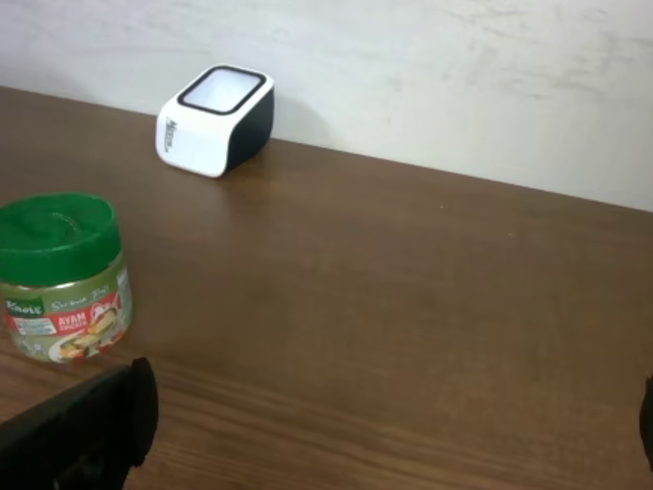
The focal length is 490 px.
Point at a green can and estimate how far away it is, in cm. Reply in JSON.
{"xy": [50, 234], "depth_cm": 26.7}
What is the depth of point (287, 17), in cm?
57.6
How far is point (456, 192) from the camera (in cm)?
58.5
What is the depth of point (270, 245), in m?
0.434
